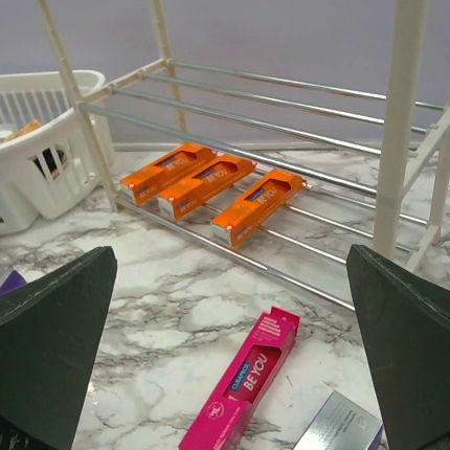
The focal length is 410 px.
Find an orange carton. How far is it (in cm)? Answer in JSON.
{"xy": [248, 211], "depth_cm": 53.8}
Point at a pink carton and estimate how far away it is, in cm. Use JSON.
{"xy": [220, 423], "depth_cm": 35.6}
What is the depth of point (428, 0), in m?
0.233
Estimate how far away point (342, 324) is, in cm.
46.2
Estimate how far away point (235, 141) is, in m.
0.829
